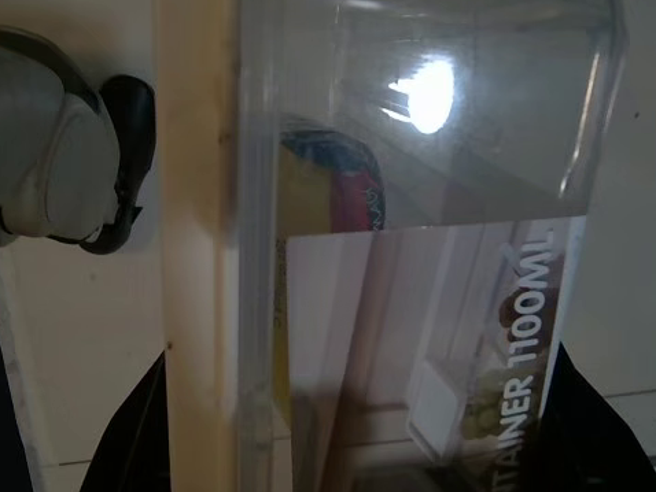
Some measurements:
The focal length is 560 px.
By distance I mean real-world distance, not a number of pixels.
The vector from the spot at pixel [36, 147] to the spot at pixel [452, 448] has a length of 9.1 inches.
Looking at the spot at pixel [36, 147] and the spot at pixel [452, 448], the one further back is the spot at pixel [36, 147].
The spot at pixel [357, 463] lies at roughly 3.0 inches from the camera.
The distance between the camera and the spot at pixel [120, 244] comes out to 23.6 inches.
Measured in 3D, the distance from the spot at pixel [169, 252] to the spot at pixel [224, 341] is 0.5 inches.
